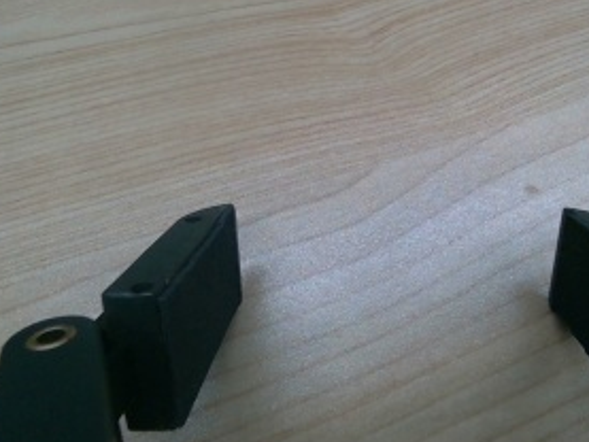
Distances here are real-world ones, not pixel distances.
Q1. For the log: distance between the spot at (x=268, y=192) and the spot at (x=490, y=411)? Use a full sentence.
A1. The actual distance between the spot at (x=268, y=192) and the spot at (x=490, y=411) is close to 76 millimeters.

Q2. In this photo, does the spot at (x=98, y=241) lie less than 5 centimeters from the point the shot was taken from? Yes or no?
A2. No

